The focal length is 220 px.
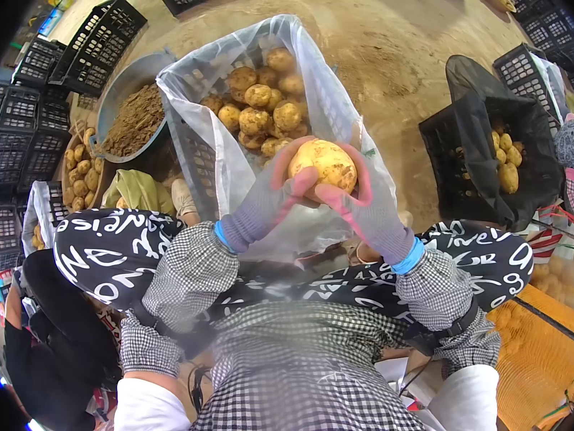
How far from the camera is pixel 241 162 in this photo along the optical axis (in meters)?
0.50

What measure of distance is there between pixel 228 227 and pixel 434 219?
2.266 ft

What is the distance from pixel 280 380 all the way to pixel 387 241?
20.6 cm

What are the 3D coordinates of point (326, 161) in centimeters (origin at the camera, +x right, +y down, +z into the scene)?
(4.4, -6.1, 24.5)

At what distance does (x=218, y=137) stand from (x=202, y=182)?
0.10 meters

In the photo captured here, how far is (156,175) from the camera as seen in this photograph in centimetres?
68.6

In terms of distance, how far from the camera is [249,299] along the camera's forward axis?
1.168 feet

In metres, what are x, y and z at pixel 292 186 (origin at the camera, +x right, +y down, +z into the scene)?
(0.006, -0.032, 0.246)

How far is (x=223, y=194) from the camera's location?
0.43 m

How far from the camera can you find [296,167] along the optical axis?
0.26m

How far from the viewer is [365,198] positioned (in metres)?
0.25

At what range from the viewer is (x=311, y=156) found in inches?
9.82

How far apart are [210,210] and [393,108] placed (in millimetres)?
681

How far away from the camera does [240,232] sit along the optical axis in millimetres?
259

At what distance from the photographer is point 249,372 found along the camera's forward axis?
21.5cm

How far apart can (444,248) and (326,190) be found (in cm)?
25.3

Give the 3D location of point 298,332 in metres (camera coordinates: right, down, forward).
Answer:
(0.016, 0.177, 0.303)
